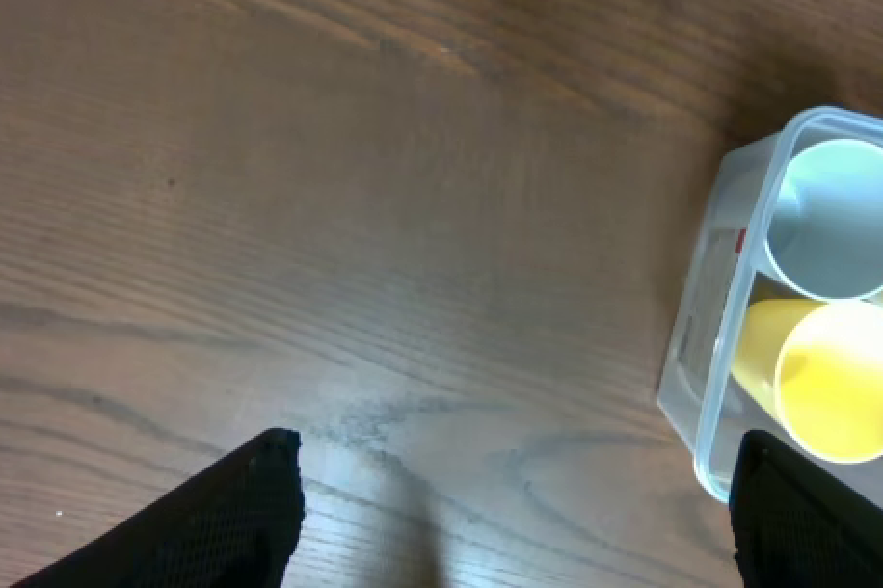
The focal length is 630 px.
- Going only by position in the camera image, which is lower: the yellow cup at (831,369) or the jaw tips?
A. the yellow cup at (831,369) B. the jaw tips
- B. the jaw tips
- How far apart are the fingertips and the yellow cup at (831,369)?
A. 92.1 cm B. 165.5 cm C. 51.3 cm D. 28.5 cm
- D. 28.5 cm
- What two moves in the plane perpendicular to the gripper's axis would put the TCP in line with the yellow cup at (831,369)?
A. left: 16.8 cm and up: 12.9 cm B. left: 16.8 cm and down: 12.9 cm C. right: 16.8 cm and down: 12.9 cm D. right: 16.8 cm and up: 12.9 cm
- C. right: 16.8 cm and down: 12.9 cm
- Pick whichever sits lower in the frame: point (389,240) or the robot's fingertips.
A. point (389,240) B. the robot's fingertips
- B. the robot's fingertips
